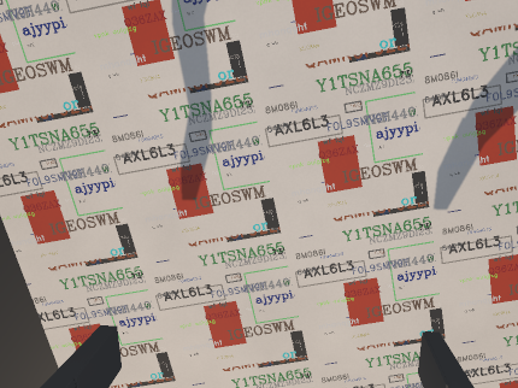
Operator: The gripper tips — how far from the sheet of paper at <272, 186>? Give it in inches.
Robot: 2.3 in, roughly.
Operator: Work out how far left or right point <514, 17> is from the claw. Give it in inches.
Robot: 3.4 in to the right or so.
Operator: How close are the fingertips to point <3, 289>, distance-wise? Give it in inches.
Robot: 4.9 in in a straight line.
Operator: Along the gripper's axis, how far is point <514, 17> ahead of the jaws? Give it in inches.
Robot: Point <514, 17>: 1.8 in.
